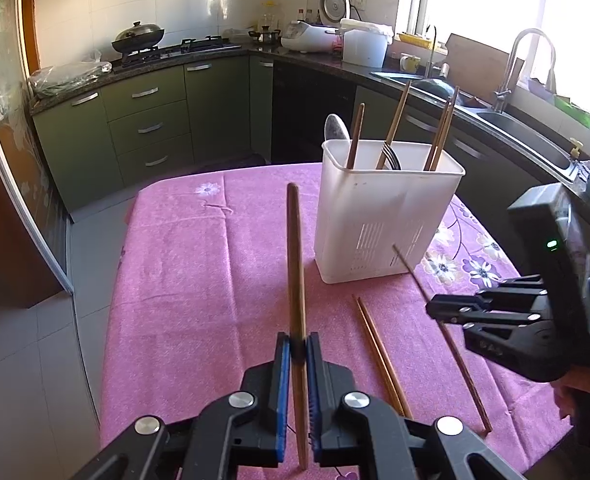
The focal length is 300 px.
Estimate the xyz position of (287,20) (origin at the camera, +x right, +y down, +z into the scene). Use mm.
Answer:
(-55, -1558, 1696)

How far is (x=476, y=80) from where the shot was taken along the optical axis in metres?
1.005

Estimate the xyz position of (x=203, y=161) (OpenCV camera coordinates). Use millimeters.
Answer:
(-593, -521, 1840)

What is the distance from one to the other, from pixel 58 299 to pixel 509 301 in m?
1.612

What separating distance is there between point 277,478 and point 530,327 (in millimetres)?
229

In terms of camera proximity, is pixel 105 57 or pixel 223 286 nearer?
pixel 223 286

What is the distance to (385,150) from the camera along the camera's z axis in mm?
291

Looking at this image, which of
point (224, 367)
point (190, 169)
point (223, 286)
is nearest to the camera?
point (224, 367)

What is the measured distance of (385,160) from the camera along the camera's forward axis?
0.297m

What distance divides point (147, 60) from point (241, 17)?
0.867 meters

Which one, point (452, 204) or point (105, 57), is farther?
point (105, 57)

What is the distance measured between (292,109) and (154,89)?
766 mm

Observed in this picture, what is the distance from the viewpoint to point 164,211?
44.3 centimetres

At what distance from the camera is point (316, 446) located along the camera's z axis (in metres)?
0.063

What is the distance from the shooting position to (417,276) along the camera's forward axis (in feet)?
1.209

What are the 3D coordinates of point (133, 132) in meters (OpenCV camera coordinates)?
(-0.899, -0.625, 1.433)

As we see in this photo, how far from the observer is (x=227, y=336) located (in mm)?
294

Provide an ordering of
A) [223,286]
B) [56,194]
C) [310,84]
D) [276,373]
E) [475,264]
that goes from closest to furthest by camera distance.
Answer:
[276,373] → [223,286] → [475,264] → [310,84] → [56,194]

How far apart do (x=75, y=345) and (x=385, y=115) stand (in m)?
1.505

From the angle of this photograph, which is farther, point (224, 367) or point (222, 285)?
point (222, 285)

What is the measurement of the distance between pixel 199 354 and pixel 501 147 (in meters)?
0.832

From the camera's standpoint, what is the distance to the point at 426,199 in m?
0.280

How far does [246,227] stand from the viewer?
421mm
